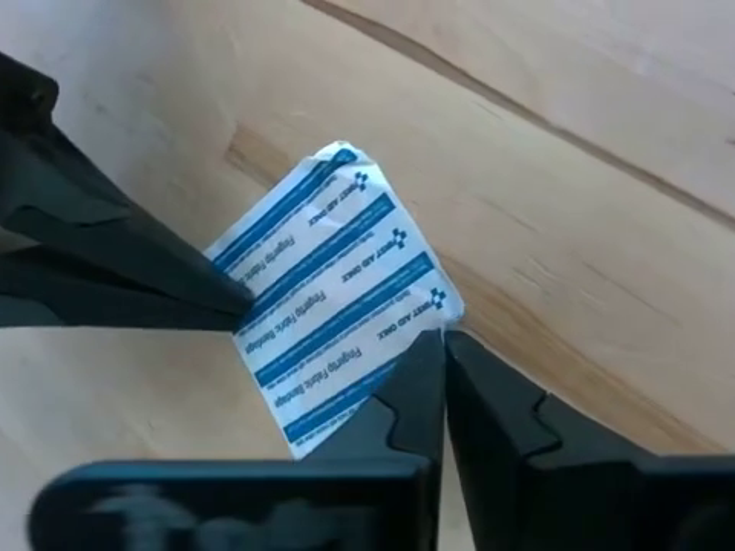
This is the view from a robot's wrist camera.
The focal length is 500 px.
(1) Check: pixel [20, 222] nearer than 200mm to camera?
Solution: Yes
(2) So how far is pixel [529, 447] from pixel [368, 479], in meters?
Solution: 0.034m
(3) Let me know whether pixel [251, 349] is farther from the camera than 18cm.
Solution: No
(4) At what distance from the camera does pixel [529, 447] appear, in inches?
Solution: 2.4in
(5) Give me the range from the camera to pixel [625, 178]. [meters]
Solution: 0.077m
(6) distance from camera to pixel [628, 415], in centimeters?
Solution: 7.9cm
